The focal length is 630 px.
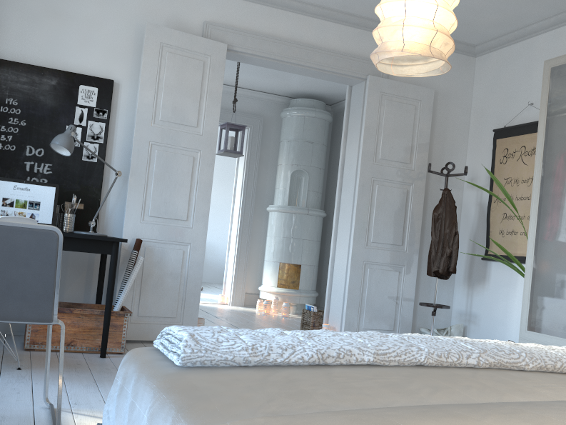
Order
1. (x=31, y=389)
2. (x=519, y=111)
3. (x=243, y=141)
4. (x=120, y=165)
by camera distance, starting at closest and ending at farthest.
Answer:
(x=31, y=389) < (x=120, y=165) < (x=519, y=111) < (x=243, y=141)

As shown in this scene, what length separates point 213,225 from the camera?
40.2 feet

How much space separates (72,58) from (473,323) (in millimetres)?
3938

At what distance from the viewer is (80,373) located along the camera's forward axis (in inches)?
135

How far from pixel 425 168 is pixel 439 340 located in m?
4.19

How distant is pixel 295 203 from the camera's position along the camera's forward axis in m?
8.09

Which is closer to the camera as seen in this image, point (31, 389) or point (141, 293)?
point (31, 389)

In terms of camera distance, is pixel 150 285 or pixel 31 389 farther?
pixel 150 285

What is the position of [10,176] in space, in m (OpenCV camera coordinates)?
(-1.90, -0.25, 4.35)

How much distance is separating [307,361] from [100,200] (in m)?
3.55

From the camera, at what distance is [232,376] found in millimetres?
1239

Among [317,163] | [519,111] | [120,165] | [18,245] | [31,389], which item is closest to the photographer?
[18,245]

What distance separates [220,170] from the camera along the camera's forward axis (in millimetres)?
12319

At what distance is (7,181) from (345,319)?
2.87 metres

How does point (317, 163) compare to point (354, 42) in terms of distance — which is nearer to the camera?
point (354, 42)

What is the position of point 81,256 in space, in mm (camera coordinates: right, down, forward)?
(-1484, 325, 4583)

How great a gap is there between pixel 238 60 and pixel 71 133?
1711 millimetres

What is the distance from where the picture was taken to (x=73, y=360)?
3.76m

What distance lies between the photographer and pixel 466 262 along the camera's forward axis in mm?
5749

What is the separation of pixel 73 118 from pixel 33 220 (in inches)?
56.7

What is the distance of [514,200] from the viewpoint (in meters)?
5.25

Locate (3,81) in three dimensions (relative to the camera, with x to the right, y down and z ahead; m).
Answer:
(-1.95, -0.91, 4.34)

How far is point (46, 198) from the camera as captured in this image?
4133 millimetres
